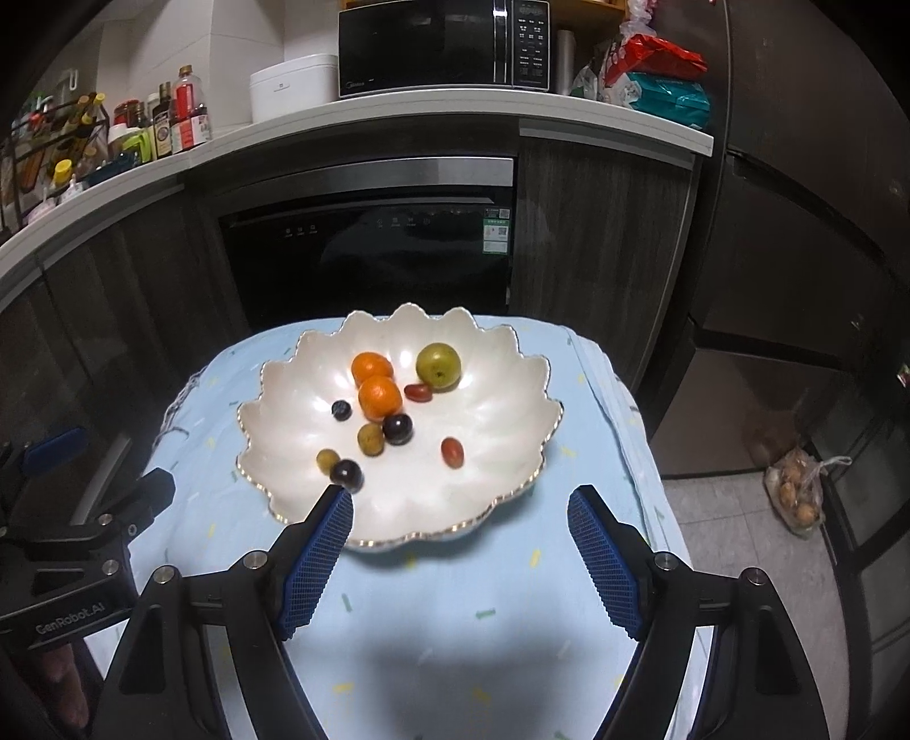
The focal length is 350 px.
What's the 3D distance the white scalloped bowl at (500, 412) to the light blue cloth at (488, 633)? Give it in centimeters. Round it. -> 21 centimeters
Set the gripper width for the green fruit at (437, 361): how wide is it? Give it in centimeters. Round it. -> 5 centimeters
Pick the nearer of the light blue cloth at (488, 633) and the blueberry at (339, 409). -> the light blue cloth
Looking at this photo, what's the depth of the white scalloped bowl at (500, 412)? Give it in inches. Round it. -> 13 inches
